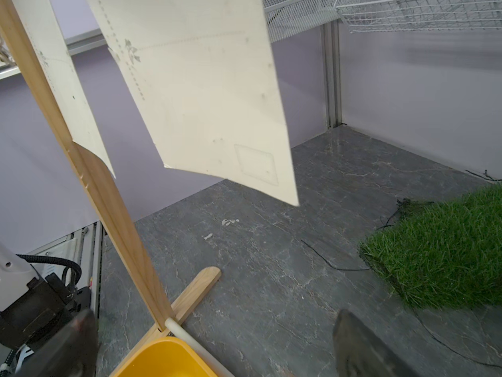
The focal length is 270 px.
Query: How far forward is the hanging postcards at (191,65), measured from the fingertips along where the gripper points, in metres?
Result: 0.063 m.
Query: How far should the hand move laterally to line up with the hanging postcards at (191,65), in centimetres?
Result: Left 1.0 cm.
